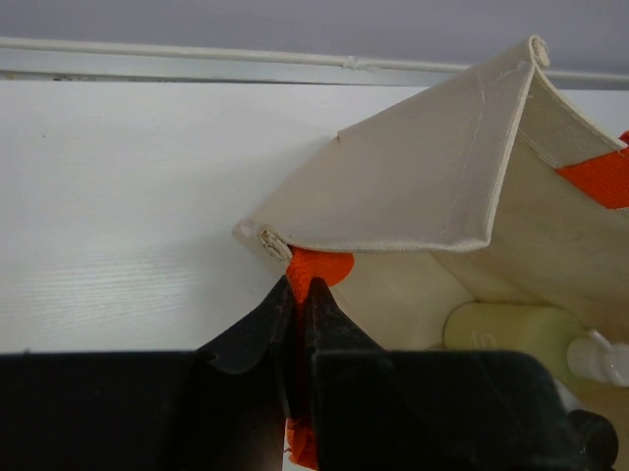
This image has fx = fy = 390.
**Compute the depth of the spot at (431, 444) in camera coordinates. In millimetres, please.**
29 millimetres

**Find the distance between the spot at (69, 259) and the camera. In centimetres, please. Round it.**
32 centimetres

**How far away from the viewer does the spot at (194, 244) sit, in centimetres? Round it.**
35 centimetres

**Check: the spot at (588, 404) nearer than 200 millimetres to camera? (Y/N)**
N

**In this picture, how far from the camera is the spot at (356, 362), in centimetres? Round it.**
3 centimetres

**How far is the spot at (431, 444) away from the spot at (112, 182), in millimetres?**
360 millimetres

